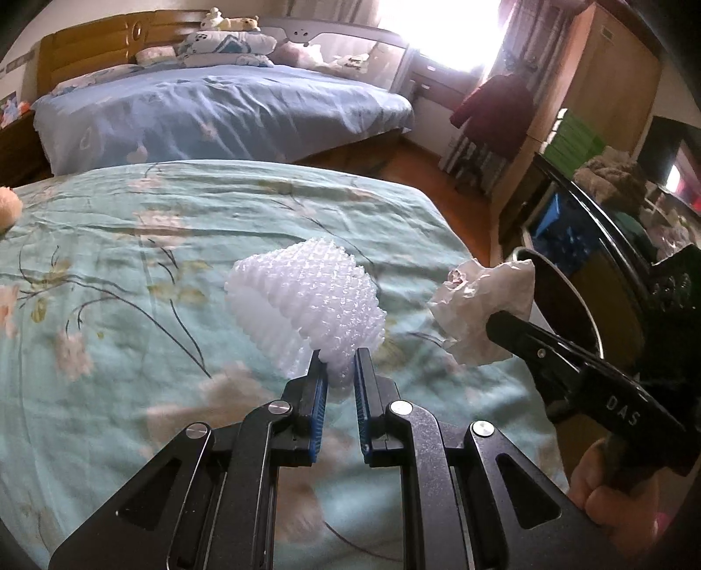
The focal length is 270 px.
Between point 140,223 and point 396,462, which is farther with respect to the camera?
point 140,223

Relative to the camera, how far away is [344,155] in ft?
3.389

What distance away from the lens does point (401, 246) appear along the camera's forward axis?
274 millimetres

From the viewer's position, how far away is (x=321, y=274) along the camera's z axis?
0.401 ft

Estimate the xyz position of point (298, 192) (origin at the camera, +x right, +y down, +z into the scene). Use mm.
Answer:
(-45, -109, 294)

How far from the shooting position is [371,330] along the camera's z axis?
0.129 meters

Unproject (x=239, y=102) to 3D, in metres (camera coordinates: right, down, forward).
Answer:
(-0.207, -0.394, 0.450)

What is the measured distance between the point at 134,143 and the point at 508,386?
1.875 ft

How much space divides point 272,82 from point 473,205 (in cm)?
174.9

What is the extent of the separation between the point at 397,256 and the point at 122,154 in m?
0.424

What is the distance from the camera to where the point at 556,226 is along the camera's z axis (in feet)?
2.404

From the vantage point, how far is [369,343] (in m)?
0.126

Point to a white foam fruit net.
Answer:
(306, 302)

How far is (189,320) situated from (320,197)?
0.666ft

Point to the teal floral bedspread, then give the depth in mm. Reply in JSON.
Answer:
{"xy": [131, 272], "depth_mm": 168}

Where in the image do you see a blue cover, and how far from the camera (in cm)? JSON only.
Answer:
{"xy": [210, 115], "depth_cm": 39.5}

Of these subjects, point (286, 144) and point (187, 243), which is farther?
point (286, 144)

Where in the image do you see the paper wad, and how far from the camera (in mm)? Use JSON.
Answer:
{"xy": [481, 316], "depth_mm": 138}

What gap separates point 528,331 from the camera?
0.392 ft

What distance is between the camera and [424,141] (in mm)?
2242
